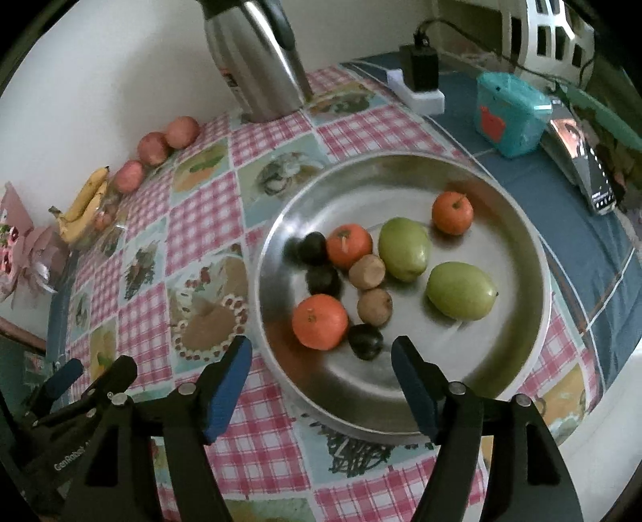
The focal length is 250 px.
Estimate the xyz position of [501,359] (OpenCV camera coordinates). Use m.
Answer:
(0.129, 0.059, 0.132)

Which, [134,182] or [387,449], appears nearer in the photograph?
[387,449]

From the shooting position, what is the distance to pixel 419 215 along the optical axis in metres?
0.203

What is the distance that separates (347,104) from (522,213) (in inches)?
11.29

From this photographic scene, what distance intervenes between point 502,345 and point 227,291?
0.244 meters

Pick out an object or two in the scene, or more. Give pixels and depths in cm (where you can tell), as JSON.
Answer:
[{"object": "steel basin", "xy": [517, 249], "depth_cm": 14.9}, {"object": "teal box", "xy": [507, 115]}, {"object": "phone", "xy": [590, 173]}]

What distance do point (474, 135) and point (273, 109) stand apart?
0.968 feet

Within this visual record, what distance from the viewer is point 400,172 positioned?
20.6cm

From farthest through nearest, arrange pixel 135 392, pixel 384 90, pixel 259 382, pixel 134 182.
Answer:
pixel 134 182, pixel 384 90, pixel 135 392, pixel 259 382

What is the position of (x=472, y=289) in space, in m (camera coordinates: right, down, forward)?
(0.096, 0.008, 0.134)

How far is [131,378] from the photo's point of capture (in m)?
0.119

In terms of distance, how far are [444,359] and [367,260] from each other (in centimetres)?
9.2

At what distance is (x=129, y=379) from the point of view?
0.379ft

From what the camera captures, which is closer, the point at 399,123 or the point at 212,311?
the point at 212,311

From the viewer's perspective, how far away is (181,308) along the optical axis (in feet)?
0.786

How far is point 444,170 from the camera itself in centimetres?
18.6

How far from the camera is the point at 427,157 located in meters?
0.188

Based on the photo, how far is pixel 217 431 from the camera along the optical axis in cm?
6.5
